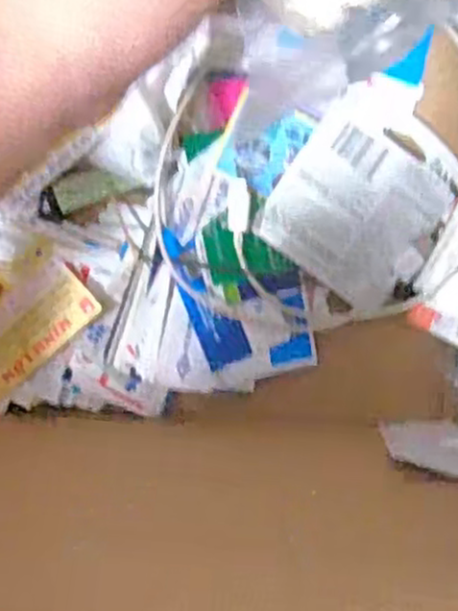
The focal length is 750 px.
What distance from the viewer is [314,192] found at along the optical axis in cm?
42.7

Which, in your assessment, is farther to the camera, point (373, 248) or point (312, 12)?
point (373, 248)

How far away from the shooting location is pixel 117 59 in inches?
7.64

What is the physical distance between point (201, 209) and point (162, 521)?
0.583ft

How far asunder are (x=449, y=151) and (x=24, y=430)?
291mm

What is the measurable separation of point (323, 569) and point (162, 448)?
4.47 inches

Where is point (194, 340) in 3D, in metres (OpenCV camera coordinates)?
(-0.019, 0.020, 0.428)

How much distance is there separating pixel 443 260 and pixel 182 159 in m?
0.16

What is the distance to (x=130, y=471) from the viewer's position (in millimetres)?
443

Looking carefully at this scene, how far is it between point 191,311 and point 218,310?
0.01m

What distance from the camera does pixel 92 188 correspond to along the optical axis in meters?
0.44

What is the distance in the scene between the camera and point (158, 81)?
0.40m

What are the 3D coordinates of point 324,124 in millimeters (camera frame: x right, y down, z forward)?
(55, -104, 429)

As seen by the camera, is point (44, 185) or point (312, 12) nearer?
point (312, 12)

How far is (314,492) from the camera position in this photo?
0.43m

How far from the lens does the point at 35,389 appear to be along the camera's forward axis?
432 millimetres

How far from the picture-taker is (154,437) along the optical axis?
0.45 metres

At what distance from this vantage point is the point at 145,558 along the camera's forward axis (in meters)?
0.43

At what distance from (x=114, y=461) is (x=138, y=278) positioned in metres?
0.11

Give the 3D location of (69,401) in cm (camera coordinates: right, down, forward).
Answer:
(-8.8, 5.3, 43.5)
